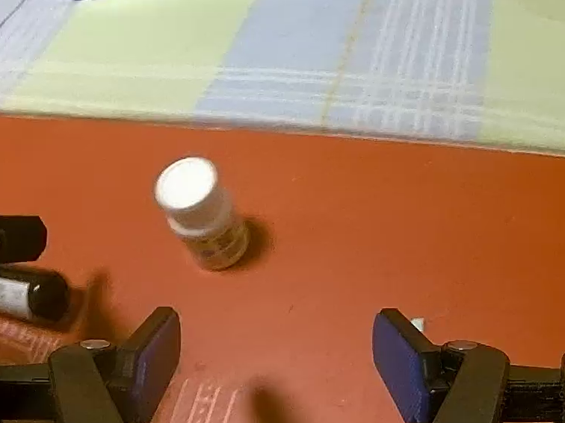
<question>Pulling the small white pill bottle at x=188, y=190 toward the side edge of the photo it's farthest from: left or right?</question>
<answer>Right</answer>
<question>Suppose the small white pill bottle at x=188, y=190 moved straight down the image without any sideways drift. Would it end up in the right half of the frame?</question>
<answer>No</answer>
